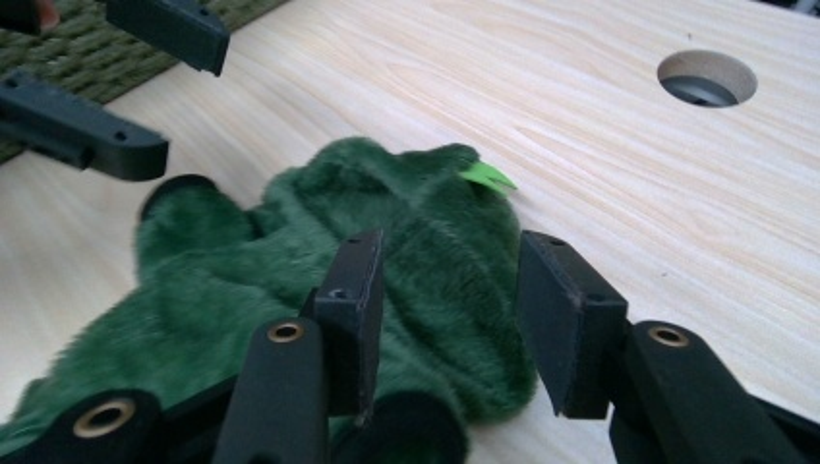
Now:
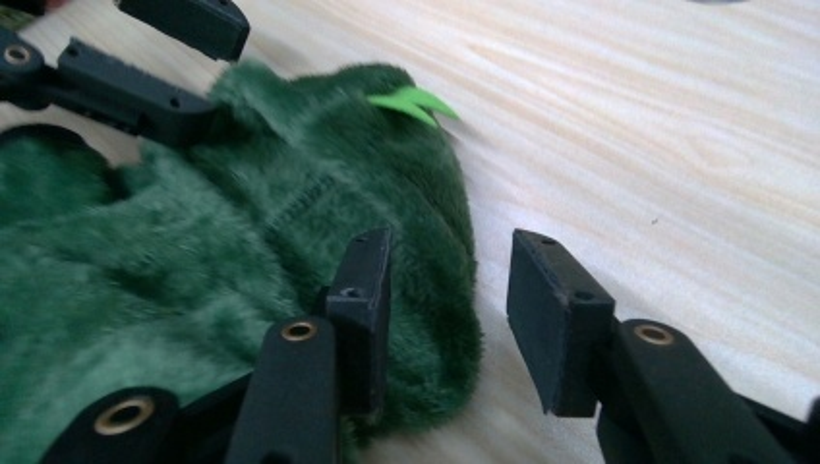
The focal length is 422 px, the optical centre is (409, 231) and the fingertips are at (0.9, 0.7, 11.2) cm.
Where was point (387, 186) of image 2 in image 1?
[482, 241]
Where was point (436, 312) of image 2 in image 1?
[500, 335]
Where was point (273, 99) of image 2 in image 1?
[384, 167]
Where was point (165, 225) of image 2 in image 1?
[299, 258]
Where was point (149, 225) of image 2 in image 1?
[288, 258]
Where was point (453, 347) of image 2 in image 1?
[519, 360]
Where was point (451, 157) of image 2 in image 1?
[514, 218]
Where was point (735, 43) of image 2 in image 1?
[723, 140]
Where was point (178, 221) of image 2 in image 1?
[308, 256]
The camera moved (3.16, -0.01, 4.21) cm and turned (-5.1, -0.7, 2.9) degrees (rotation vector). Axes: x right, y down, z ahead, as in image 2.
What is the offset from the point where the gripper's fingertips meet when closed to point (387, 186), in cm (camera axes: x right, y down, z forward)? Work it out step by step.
Match in image 1: (482, 241)
Lens distortion: small
Without the rotation = (482, 241) rotated by (5.1, 0.7, -2.9) degrees = (487, 200)
Shift in x = 487 - 387 = 100 px
Pixels from centre = 487 - 409 = 78 px
Depth = (focal length × move right - pixels from centre × move ahead) / shift = (422 × 3.16 - 78 × 4.21) / 100 = (1333.52 - 328.38) / 100 = 1005.14 / 100 = 10.1 cm
Right of the camera = (x - centre x) × depth / focal length = (387 - 409) × 10.1 / 422 = -0.5 cm
Down from the camera = (y - centre y) × depth / focal length = (186 - 231) × 10.1 / 422 = -1.1 cm
From the fingertips = (right, down, depth) - fingertips = (-0.5, -1.1, 10.1) - (0.9, 0.7, 11.2) = (-1.4, -1.8, -1.1) cm
Would closing now pinch that exact spot? no
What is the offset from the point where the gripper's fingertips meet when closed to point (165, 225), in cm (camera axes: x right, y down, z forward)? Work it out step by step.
Match in image 1: (299, 258)
Lens distortion: small
Without the rotation = (299, 258) rotated by (5.1, 0.7, -2.9) degrees = (305, 226)
Shift in x = 305 - 165 = 140 px
Pixels from centre = 305 - 409 = -104 px
Depth = (focal length × move right - pixels from centre × move ahead) / shift = (422 × 3.16 - (-104) × 4.21) / 140 = (1333.52 - (-437.84)) / 140 = 1771.36 / 140 = 12.7 cm
Right of the camera = (x - centre x) × depth / focal length = (165 - 409) × 12.7 / 422 = -7.3 cm
Down from the camera = (y - centre y) × depth / focal length = (225 - 231) × 12.7 / 422 = -0.2 cm
From the fingertips = (right, down, depth) - fingertips = (-7.3, -0.2, 12.7) - (0.9, 0.7, 11.2) = (-8.2, -0.9, 1.5) cm
Would closing now pinch that exact spot? no
